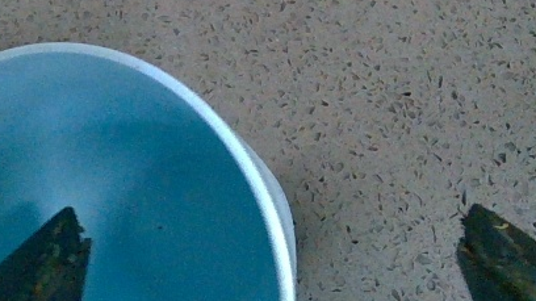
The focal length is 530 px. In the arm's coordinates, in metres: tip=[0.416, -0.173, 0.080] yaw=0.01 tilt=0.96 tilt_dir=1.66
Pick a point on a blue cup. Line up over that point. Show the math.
Blue cup: pixel (72, 136)
Going straight down, the gripper lands at: (262, 261)
Error right in the picture ≈ -0.044 m
Error up in the picture ≈ 0.021 m
Picture right, in the arm's axes = (cos(yaw), sin(yaw)) = (cos(0.01), sin(0.01)) = (1.000, 0.010)
Picture up, in the arm's axes = (-sin(yaw), cos(yaw)) = (-0.010, 1.000)
Move = error right · picture right + error up · picture up = -0.044 · (1.000, 0.010) + 0.021 · (-0.010, 1.000) = (-0.044, 0.021) m
Goal = tip + move = (0.416, -0.173) + (-0.044, 0.021) = (0.372, -0.152) m
Length of the move = √((-0.044)² + 0.021²) = 0.049 m
Lined up to begin with (within 0.02 m)? 0.049 ≥ 0.02, so no
